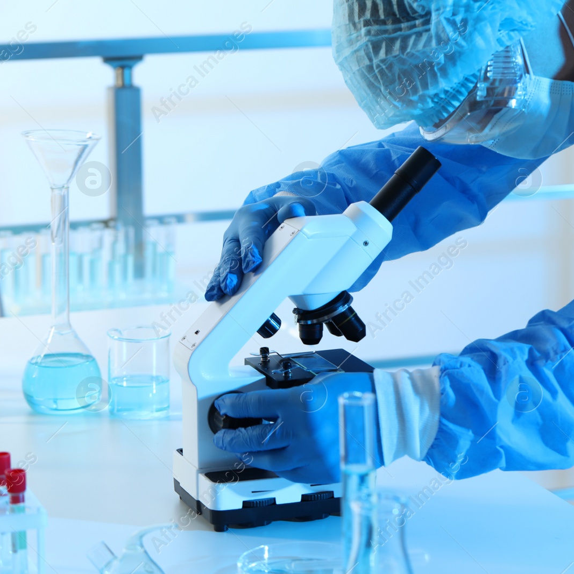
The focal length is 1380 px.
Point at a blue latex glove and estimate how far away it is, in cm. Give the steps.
Location: (293, 427)
Edges: (214, 441), (376, 424)
Size in the image = sqrt((376 - 214)^2 + (441 - 424)^2) = 163 px
Actual size ≈ 13.1 cm
Depth = focal length * actual size / size in the image = 1380 * 13.1 / 163 = 110.9 cm
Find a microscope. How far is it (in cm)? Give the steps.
Location: (247, 312)
Edges: (201, 514), (418, 147)
Size in the image = sqrt((418 - 201)^2 + (514 - 147)^2) = 426 px
Actual size ≈ 36.0 cm
Depth = focal length * actual size / size in the image = 1380 * 36.0 / 426 = 116.6 cm
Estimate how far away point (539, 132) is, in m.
1.27
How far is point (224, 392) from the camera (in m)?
1.17
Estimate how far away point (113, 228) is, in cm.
207.5
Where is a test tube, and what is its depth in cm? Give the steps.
Location: (97, 261)
Edges: (97, 223), (97, 298)
Size in the image = 298 - 223 = 75 px
Actual size ≈ 11.5 cm
Depth = focal length * actual size / size in the image = 1380 * 11.5 / 75 = 211.6 cm
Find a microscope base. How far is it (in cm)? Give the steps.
Location: (246, 499)
Edges: (175, 490), (339, 504)
Size in the image = sqrt((339 - 175)^2 + (504 - 490)^2) = 165 px
Actual size ≈ 13.9 cm
Depth = focal length * actual size / size in the image = 1380 * 13.9 / 165 = 116.3 cm
